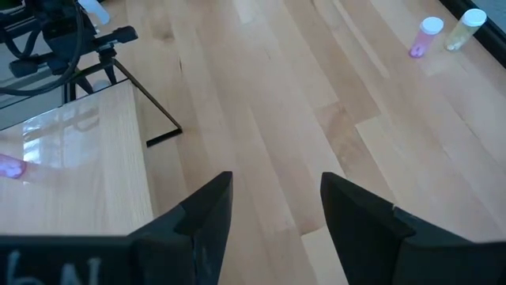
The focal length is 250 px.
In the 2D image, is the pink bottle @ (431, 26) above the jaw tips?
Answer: Yes
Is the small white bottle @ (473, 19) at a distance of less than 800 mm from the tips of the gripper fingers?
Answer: Yes
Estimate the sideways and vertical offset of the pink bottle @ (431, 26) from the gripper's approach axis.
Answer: Right 251 mm; up 83 mm
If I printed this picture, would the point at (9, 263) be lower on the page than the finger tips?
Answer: Yes
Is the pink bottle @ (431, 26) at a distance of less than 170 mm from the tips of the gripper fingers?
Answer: No
